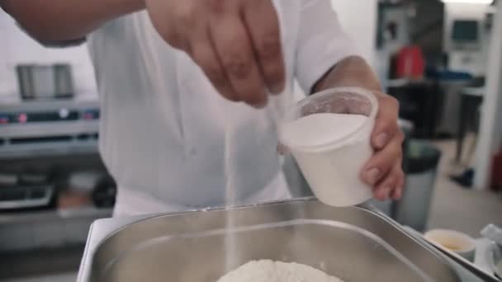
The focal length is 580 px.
Q: Please estimate the real-world length of the small white bowl at (453,242), taking its longest visible dimension.
A: 3.6 inches.
Q: How far back from the lens is the small white bowl at (453,242)?
A: 41.2 inches.
